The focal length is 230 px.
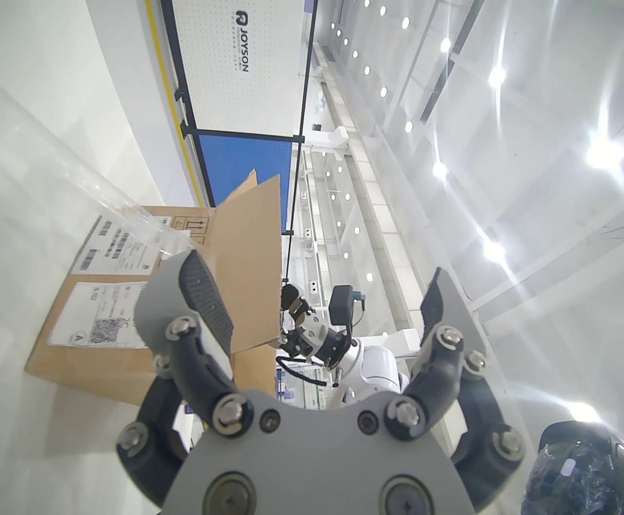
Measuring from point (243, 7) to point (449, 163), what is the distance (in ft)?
13.932

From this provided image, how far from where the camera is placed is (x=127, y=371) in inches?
8.63

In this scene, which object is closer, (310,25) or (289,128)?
(310,25)

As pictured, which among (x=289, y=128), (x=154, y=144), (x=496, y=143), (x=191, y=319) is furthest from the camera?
(x=496, y=143)

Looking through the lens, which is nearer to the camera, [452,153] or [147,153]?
[147,153]

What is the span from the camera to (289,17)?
1626mm

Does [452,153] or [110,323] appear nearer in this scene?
[110,323]

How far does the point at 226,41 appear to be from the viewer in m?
1.699

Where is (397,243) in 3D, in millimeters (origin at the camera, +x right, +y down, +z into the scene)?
(1866, -322, 5543)

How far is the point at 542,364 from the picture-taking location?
314.7 centimetres

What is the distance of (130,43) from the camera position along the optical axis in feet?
4.214

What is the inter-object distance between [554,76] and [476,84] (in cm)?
131.4

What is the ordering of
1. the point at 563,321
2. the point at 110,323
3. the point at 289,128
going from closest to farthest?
the point at 110,323 → the point at 289,128 → the point at 563,321

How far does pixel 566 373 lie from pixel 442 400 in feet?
15.124

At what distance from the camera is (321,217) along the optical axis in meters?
7.846

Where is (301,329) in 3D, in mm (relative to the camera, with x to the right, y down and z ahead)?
(-29, 120, 387)

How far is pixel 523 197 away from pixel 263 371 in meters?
4.410

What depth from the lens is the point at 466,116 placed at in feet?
13.232

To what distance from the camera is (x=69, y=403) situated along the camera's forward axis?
254 mm

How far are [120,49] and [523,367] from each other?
562.1cm

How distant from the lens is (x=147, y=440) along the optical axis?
0.062 meters

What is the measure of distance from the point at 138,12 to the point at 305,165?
7.082m

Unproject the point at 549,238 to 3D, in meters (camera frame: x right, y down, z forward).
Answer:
(3.212, -0.262, 3.055)
